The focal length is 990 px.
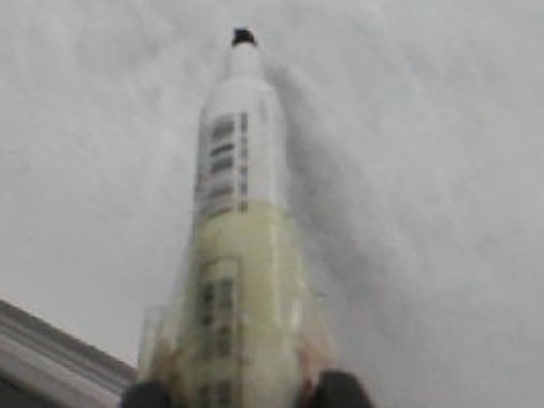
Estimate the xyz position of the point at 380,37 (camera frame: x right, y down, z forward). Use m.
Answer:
(0.021, -0.032, 0.193)

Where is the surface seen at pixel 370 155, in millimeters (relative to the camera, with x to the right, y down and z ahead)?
(20, -10, 203)

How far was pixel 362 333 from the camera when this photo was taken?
218mm

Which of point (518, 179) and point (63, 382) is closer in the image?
point (518, 179)

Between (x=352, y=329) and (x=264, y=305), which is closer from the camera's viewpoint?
(x=264, y=305)

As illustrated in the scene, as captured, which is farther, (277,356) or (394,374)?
(394,374)

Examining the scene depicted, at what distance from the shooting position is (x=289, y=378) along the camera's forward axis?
0.365 feet

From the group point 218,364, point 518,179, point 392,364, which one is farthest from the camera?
point 392,364

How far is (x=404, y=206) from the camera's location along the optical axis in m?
0.20

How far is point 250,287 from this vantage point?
0.394 ft

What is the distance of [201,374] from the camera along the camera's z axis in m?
0.11

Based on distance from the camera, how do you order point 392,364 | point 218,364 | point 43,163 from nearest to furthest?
point 218,364 → point 392,364 → point 43,163

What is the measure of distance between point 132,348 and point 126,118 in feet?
0.20

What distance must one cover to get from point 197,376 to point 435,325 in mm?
108

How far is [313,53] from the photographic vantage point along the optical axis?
7.90 inches

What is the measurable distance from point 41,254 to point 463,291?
0.11 metres

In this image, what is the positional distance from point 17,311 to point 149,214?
0.06 metres

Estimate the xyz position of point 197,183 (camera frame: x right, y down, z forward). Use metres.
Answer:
(-0.011, -0.003, 0.143)

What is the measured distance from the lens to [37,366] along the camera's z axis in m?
0.26

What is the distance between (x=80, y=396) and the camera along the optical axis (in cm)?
25.8

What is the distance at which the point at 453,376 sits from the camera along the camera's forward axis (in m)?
0.21

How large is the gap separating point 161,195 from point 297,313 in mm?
112

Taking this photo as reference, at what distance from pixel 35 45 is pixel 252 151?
10.7 cm
